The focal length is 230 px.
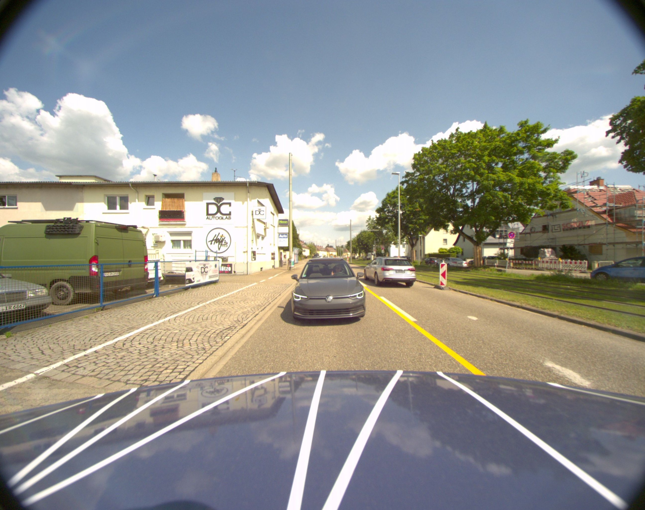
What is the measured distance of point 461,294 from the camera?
30.8 ft

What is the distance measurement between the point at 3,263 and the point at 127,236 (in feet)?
9.80

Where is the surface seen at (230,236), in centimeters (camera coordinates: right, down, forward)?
(-732, -164, 1781)

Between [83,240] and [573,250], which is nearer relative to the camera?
[83,240]

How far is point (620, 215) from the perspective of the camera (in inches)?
912

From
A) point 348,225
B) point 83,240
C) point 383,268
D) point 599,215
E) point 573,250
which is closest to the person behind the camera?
point 83,240

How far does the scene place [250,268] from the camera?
1789 centimetres

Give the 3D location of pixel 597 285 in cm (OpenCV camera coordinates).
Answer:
(1385, 140, 1147)

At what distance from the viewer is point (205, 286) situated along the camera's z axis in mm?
11387

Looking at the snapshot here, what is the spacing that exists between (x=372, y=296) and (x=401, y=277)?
4.52 feet

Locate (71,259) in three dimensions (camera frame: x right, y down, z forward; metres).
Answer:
(-7.30, 0.05, 6.56)

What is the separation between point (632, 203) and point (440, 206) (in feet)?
60.6

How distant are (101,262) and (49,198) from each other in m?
19.3

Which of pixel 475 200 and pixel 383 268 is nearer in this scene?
pixel 383 268

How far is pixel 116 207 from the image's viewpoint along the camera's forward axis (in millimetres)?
18150

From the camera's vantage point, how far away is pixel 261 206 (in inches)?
830

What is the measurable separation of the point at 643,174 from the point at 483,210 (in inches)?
378

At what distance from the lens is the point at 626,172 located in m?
10.7

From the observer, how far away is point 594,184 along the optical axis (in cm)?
2831

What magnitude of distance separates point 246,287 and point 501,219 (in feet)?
80.8

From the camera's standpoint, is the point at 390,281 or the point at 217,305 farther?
the point at 390,281

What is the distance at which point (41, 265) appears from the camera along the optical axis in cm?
660

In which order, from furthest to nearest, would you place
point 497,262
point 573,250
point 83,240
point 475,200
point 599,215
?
point 497,262
point 573,250
point 599,215
point 475,200
point 83,240
